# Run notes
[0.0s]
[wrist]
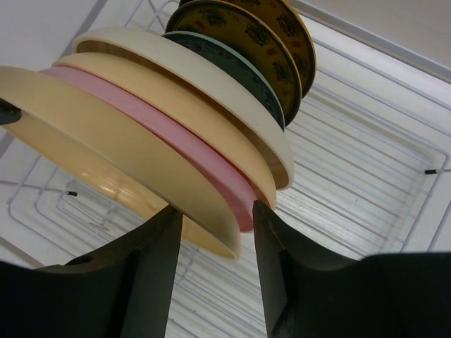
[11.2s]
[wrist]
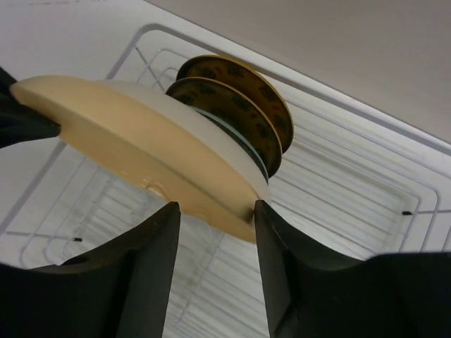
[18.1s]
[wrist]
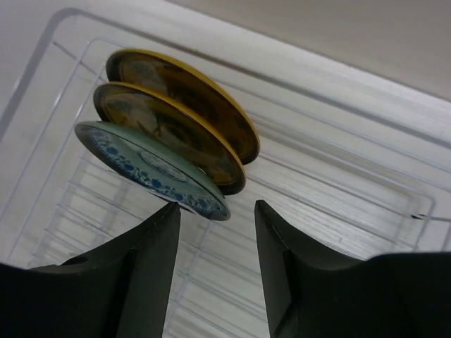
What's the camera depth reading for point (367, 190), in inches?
11.3 inches
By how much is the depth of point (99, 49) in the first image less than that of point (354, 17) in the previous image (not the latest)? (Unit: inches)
5.3 inches
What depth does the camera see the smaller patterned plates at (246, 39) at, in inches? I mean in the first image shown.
8.9 inches
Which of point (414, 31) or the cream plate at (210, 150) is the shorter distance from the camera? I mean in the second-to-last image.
The cream plate at (210, 150)
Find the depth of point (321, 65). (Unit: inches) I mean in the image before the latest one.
15.0 inches
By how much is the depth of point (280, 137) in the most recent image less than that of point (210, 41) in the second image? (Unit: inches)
5.0 inches
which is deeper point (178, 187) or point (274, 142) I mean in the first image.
Point (274, 142)
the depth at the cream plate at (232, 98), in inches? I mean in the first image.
5.9 inches
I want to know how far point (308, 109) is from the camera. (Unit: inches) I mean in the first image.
13.2 inches
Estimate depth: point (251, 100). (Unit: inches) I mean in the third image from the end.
6.3 inches
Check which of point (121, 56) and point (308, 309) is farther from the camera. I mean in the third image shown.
Point (121, 56)
